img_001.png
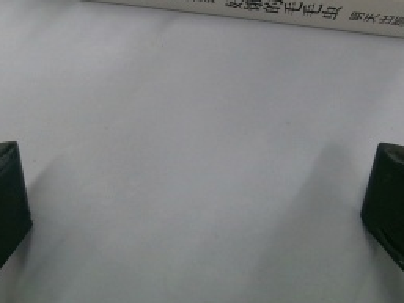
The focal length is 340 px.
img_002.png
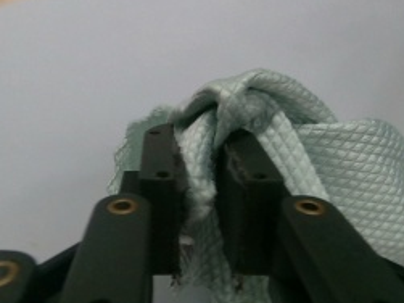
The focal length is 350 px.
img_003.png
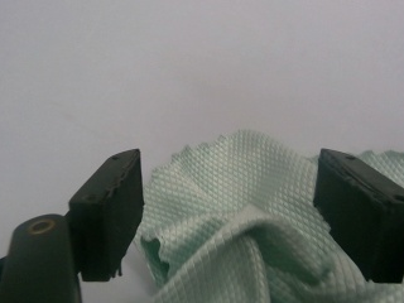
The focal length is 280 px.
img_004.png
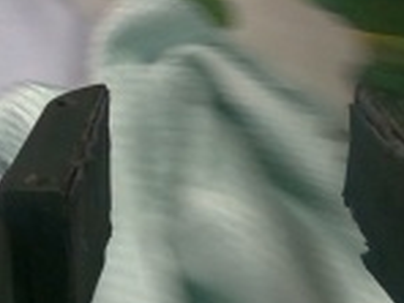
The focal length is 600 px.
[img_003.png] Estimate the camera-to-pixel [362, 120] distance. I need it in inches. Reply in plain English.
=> 7.6 inches, roughly.
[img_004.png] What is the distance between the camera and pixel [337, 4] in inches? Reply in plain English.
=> It's about 4.8 inches away.
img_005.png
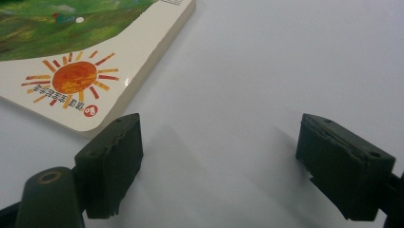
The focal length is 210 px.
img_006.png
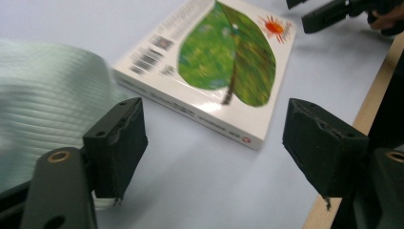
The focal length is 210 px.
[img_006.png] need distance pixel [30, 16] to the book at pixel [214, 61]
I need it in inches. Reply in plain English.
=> That's roughly 7.2 inches.
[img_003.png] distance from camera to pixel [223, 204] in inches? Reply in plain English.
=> 6.4 inches or so.
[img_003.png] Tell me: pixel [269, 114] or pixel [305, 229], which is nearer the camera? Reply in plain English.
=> Pixel [305, 229] is the nearer one.
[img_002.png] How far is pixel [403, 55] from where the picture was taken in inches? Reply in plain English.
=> Roughly 13.0 inches from the viewpoint.
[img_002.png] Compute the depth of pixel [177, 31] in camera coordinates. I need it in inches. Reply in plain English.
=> Depth: 13.1 inches.
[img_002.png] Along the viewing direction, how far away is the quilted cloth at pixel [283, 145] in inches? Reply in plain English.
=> The quilted cloth at pixel [283, 145] sits about 4.8 inches away.
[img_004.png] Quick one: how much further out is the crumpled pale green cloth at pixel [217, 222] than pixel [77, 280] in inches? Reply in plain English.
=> Just about 2.9 inches.
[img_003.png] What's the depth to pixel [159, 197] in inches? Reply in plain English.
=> It's about 6.4 inches away.
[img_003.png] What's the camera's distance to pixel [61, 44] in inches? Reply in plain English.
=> The camera is 9.0 inches from pixel [61, 44].
